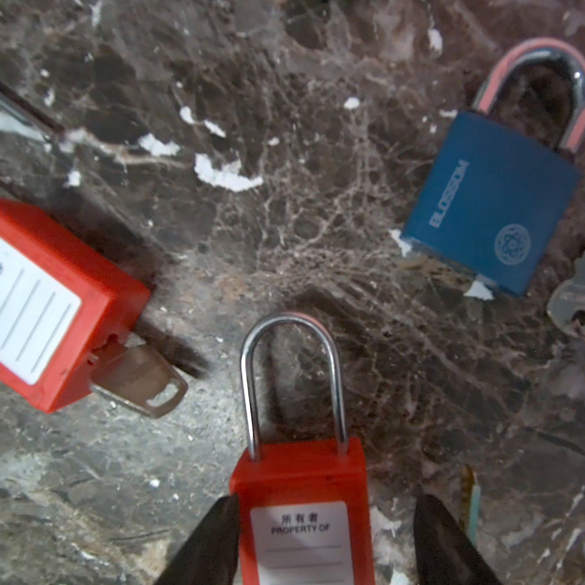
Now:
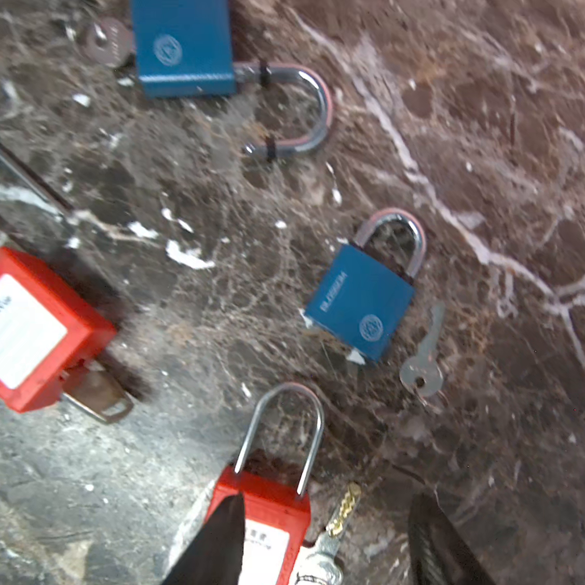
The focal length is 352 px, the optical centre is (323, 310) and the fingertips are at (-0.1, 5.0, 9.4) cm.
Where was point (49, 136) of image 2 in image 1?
[9, 25]
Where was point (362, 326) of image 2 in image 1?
[498, 243]
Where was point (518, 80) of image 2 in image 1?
out of view
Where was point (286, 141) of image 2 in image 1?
out of view
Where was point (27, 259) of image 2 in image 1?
[15, 209]
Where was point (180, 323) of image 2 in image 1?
[229, 271]
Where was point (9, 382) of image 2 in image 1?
[27, 376]
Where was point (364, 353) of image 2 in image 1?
[495, 284]
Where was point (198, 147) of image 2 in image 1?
out of view
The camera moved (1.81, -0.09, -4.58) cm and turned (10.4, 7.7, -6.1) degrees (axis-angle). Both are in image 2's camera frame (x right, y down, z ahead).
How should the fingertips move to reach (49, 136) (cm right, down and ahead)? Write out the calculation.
In image 1: (9, 25)
Lens distortion: small
Without the rotation = (9, 25) rotated by (-10.4, -7.7, 6.1) degrees = (-5, 59)
Parallax in y = 59 - 136 = -77 px
Pixels from centre = 59 - 310 = -251 px
Depth = (focal length * move down - pixels from centre * move ahead) / parallax = (352 * (-0.09) - (-251) * (-4.58)) / (-77) = (-31.68 - 1149.58) / (-77) = -1181.26 / (-77) = 15.3 cm
Right of the camera: about -12.0 cm
Down from the camera: about -7.1 cm
Offset = (right, down, depth) - fingertips = (-12.0, -7.1, 15.3) - (-0.1, 5.0, 9.4) = (-11.9, -12.1, 5.9) cm
Would closing now pinch that exact spot? no
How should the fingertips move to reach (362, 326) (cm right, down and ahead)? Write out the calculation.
In image 1: (498, 243)
Lens distortion: small
Without the rotation = (498, 243) rotated by (-10.4, -7.7, 6.1) degrees = (443, 325)
Parallax in x = 443 - 362 = 81 px
Pixels from centre = 443 - 323 = 120 px
Depth = (focal length * move right - pixels from centre * move ahead) / parallax = (352 * 1.81 - 120 * (-4.58)) / 81 = (637.12 - (-549.6)) / 81 = 1186.72 / 81 = 14.7 cm
Right of the camera = (x - centre x) * depth / focal length = (362 - 323) * 14.7 / 352 = 1.6 cm
Down from the camera = (y - centre y) * depth / focal length = (326 - 310) * 14.7 / 352 = 0.7 cm
Offset = (right, down, depth) - fingertips = (1.6, 0.7, 14.7) - (-0.1, 5.0, 9.4) = (1.7, -4.3, 5.3) cm
Would closing now pinch that exact spot? no
